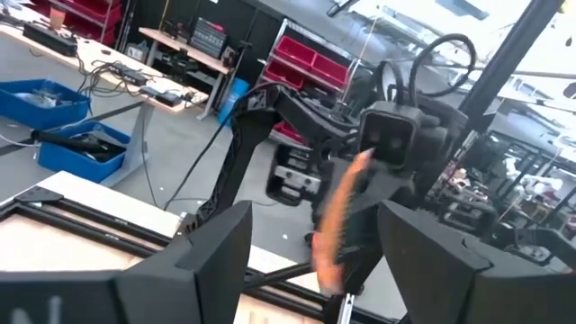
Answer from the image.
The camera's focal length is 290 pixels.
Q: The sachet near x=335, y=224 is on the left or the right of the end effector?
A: Right.
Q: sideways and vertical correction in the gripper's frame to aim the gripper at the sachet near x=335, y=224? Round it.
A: Right: 2 centimetres, down: 4 centimetres.
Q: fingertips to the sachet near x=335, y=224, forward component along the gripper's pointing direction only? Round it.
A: About 6 centimetres.
